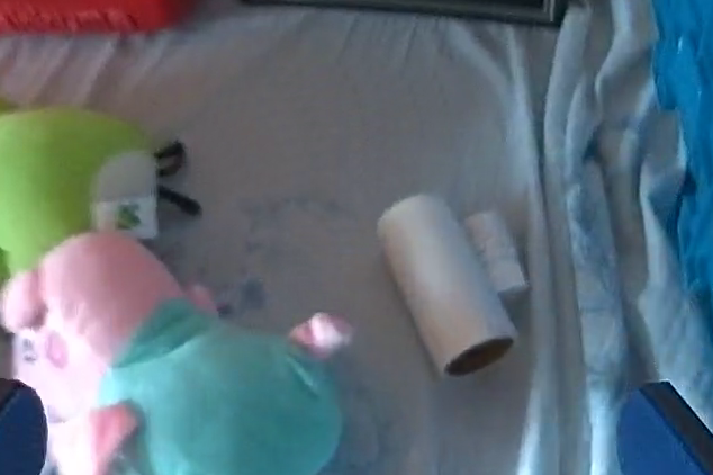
Operator: If a scanner read this picture from top to bottom, which of the pink pig plush or the white paper roll would get scanned first?
Robot: the white paper roll
Operator: To move the pink pig plush closer to the middle of the picture, which way would it have to go, left or right?
Robot: right
Operator: With left and right reversed by mistake, which of the pink pig plush or the white paper roll would be picked as 'the one on the right'?
Robot: the pink pig plush
Operator: If objects in the photo were listed from top to bottom, which of the white paper roll or the pink pig plush would come later?
Robot: the pink pig plush
